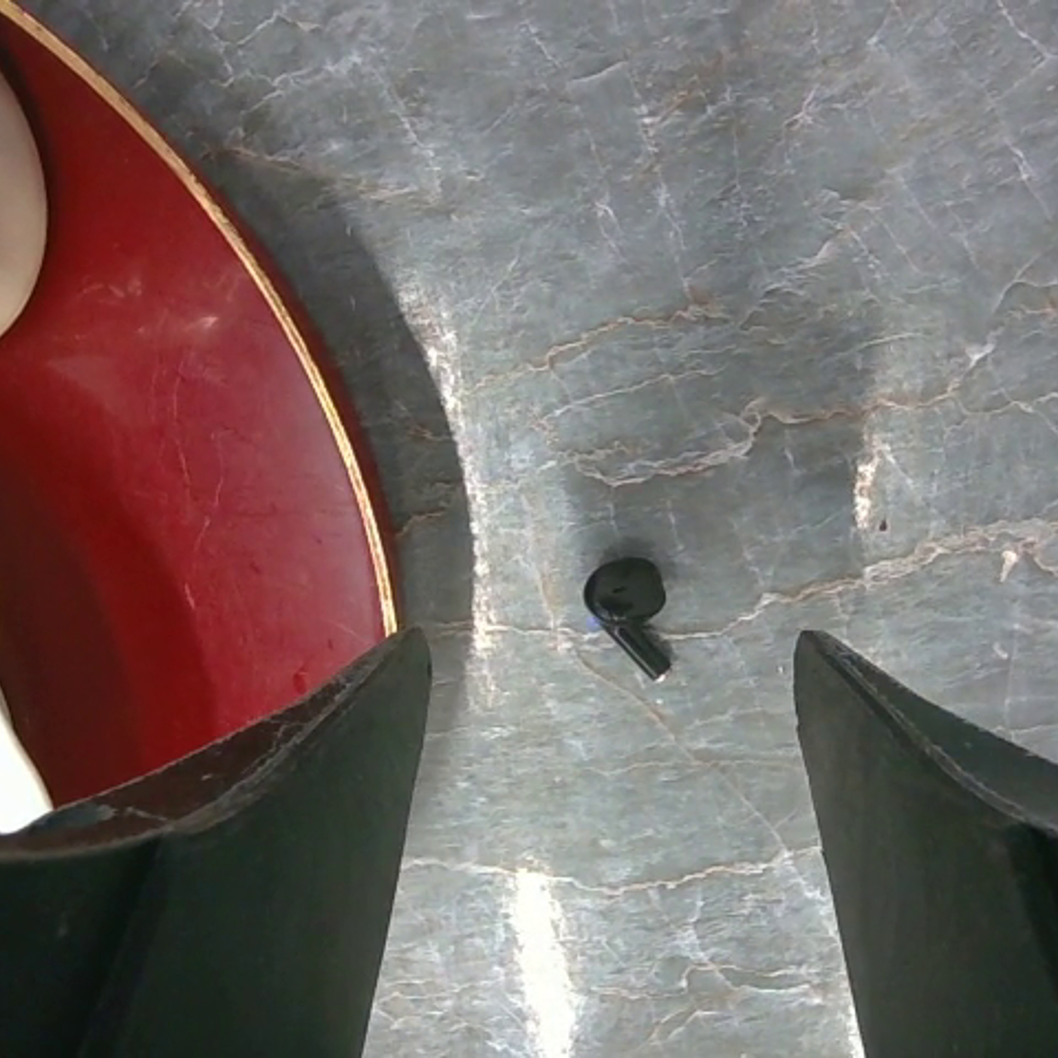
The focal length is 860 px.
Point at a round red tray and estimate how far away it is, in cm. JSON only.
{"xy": [153, 538], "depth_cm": 20.8}
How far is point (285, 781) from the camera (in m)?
0.085
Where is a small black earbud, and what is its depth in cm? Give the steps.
Position in the image: (622, 594)
Opposite edges: (614, 637), (664, 594)
Span in the image = √((664 − 614)² + (637 − 594)²) = 66 px
Real span ≈ 1.6 cm
Depth = focal length × real span / span in the image = 860 × 1.6 / 66 = 20.8 cm
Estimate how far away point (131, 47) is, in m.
0.177
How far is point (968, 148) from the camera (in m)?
0.165
